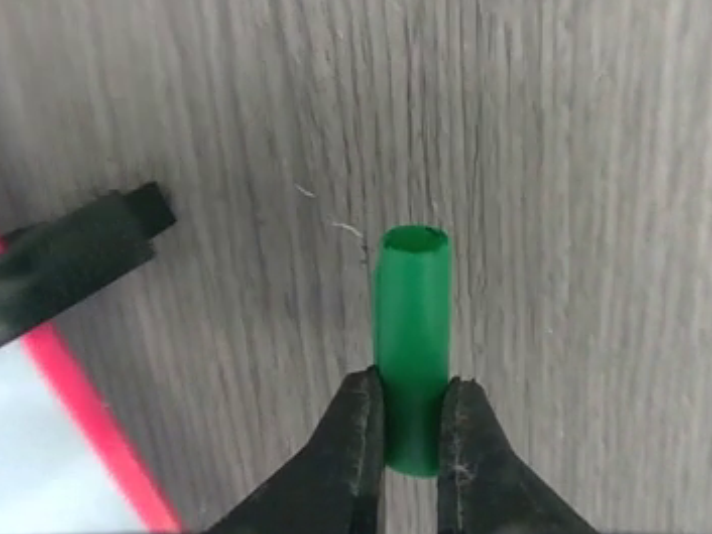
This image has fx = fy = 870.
Kindly provide the distance between the clip @ column 53, row 267 and the spot at column 398, row 281. Answer: About 5.5 centimeters apart.
Between the green marker cap @ column 412, row 331 and the spot at column 479, row 367, how far is it? Answer: About 4.3 centimeters apart.
Would you say the spot at column 317, row 319 is behind the green marker cap @ column 412, row 331, depth-wise, from the camera's view? Return a boolean. Answer: true
Between the spot at column 17, row 339 and the spot at column 317, row 319, what's the distance? Answer: roughly 5.4 centimeters
I'd like the distance from the camera to the clip @ column 53, row 267. Answer: Estimated at 14.1 centimeters.
Going by depth from the camera, is the spot at column 285, row 234 the nearer one relative to the spot at column 398, row 281? Return a boolean. Answer: false
